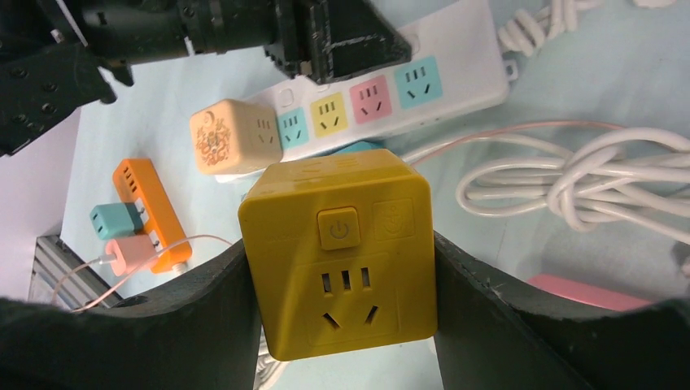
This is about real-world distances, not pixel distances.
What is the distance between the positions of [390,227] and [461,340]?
36 millimetres

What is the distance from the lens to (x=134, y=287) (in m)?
0.52

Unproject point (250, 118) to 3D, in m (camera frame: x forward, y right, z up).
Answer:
(0.304, -0.085, 0.068)

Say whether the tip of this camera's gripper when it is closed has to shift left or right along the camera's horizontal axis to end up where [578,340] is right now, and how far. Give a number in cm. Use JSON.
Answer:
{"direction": "right", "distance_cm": 3.3}

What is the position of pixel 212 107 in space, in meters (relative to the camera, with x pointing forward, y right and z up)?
(0.297, -0.115, 0.076)

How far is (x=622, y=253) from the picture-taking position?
23.8 centimetres

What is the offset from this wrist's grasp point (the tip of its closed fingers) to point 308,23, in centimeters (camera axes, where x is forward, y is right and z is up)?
(7.0, -2.4, 12.6)

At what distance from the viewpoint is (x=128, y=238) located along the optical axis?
1.392 feet

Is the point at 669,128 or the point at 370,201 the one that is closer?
the point at 370,201

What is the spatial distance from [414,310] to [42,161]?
77.6 cm

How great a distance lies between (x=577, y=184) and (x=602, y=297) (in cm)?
7.2

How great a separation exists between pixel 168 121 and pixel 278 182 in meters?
0.42

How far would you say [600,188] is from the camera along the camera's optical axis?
204mm

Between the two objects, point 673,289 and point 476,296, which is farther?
point 673,289

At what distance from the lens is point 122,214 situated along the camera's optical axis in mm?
435

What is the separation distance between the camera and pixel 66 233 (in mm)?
616

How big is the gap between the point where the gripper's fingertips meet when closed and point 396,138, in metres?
0.18

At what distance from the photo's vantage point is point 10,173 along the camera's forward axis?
0.60m

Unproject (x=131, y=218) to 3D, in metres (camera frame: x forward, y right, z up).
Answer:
(0.440, -0.274, -0.029)

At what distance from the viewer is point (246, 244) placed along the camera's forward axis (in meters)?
0.10

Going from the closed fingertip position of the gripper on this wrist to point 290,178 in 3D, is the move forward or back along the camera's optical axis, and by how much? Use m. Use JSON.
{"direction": "back", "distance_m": 0.030}

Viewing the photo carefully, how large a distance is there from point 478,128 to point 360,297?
0.709 ft

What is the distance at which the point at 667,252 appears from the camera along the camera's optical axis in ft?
0.74

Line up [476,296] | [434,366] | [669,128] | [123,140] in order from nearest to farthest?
[476,296] → [669,128] → [434,366] → [123,140]

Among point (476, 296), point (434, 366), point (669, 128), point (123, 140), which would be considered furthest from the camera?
point (123, 140)

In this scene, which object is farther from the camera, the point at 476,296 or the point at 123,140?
the point at 123,140

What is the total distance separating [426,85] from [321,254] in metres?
0.20
